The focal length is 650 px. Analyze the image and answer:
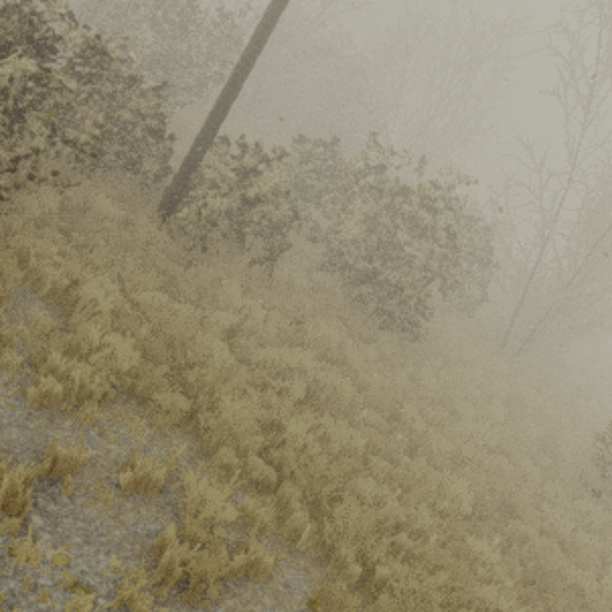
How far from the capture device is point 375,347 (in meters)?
12.6

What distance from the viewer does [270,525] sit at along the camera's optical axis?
6638 mm

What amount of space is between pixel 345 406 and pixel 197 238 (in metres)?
4.28

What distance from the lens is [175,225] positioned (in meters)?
12.6

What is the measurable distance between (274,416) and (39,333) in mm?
2856

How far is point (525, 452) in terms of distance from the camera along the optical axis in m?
11.7

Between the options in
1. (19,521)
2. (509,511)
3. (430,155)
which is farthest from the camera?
(430,155)

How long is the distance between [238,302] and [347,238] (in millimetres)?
3956

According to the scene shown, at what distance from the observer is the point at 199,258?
1218 cm

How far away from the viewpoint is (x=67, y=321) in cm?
861

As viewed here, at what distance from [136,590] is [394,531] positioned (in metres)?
3.60

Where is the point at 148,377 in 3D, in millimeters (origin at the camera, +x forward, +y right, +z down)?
(7888, -1764, 854)

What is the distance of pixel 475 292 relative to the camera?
1826 cm

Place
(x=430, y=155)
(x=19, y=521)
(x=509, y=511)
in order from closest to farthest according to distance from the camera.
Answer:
1. (x=19, y=521)
2. (x=509, y=511)
3. (x=430, y=155)

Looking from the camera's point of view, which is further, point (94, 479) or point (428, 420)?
point (428, 420)

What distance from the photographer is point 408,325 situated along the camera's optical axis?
540 inches

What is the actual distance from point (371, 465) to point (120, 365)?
3.74 meters

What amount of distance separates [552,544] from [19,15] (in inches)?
415

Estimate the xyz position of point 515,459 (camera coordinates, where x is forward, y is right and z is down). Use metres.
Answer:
(11.58, 3.95, 2.87)

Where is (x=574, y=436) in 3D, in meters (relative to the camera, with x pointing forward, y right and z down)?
(14.55, 6.41, 3.12)

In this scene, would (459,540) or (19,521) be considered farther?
(459,540)

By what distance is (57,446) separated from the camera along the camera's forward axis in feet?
19.5

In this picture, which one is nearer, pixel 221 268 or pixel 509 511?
pixel 509 511
